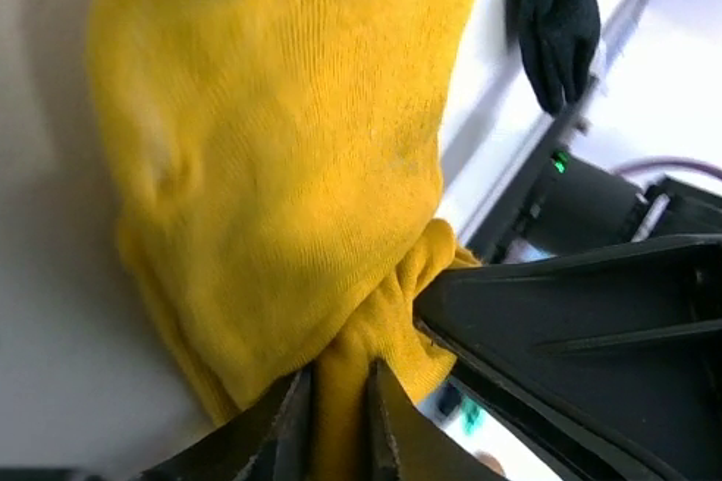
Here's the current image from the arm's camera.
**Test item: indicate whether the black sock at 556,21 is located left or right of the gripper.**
right

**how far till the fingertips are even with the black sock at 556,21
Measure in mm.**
78mm

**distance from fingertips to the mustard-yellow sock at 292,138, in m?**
0.075m

